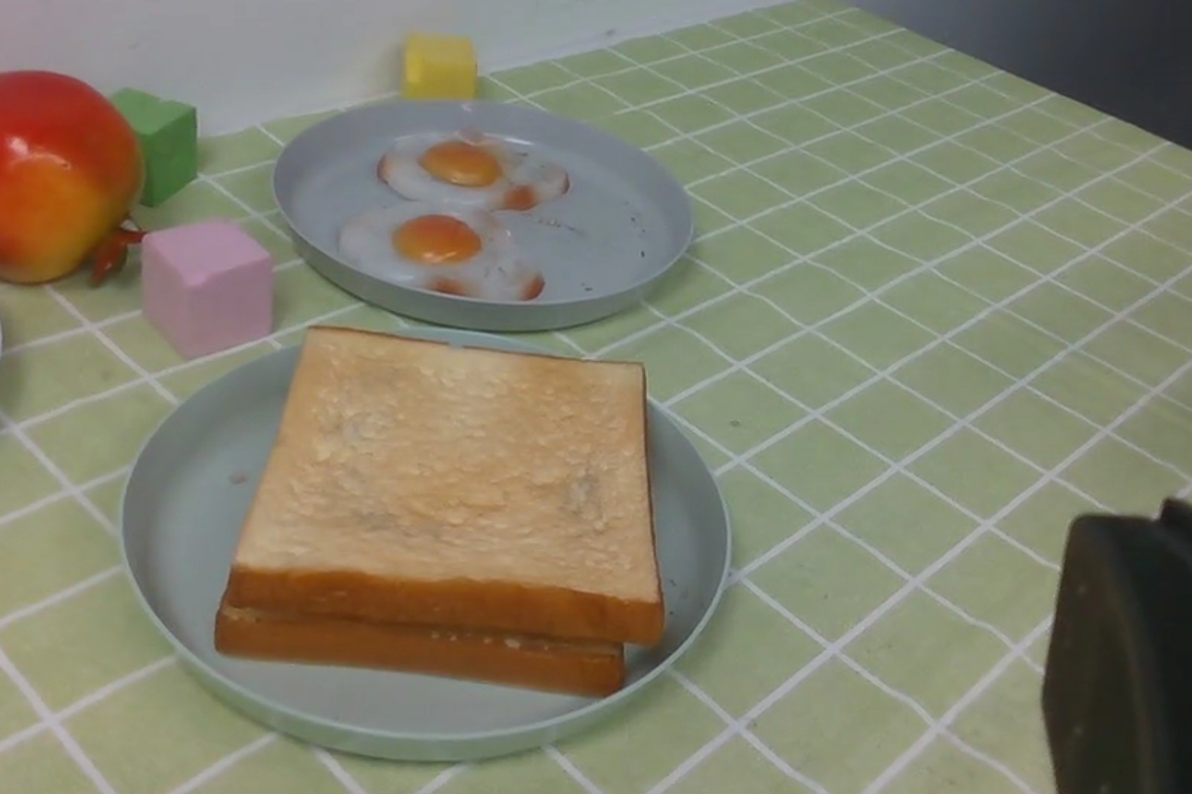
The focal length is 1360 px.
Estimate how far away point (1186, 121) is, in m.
1.760
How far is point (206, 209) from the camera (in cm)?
58.7
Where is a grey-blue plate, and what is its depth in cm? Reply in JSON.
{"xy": [603, 239], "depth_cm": 61.1}
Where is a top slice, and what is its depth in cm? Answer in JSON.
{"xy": [449, 507], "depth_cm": 37.8}
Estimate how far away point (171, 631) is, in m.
0.373
